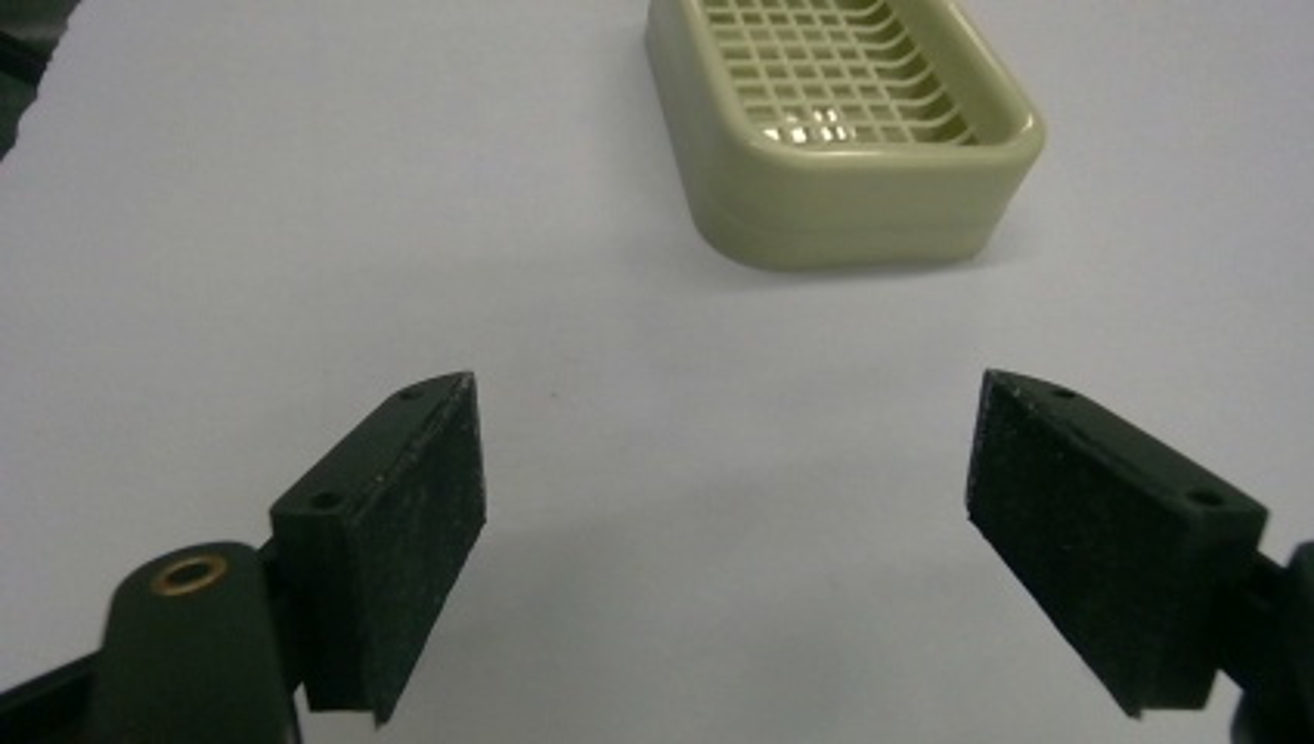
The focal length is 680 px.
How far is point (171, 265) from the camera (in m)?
0.158
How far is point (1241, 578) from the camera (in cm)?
6.5
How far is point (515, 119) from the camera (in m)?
0.199
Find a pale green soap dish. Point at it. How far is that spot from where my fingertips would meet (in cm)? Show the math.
Where the fingertips would meet: at (714, 417), depth ≈ 11.4 cm
Pale green soap dish: at (856, 125), depth ≈ 18.6 cm
Forward = object depth - fingertip depth = 18.6 - 11.4 = 7.2 cm
Right of the fingertips ≈ 4.6 cm
Down from the fingertips ≈ -7.6 cm
Total distance = √(forward² + right² + down²) = √(7.2² + 4.6² + (-7.6)²) = 11.4 cm
